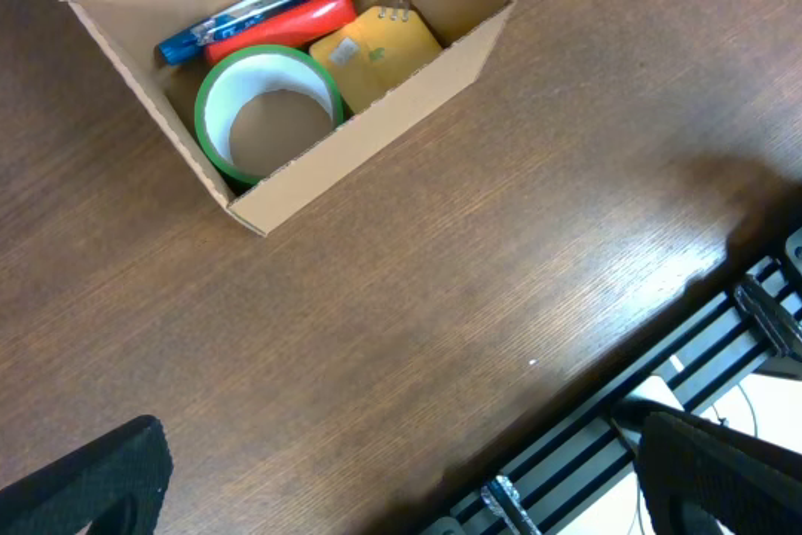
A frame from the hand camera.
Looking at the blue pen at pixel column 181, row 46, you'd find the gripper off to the right in this shot.
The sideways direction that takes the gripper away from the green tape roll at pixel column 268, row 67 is right.
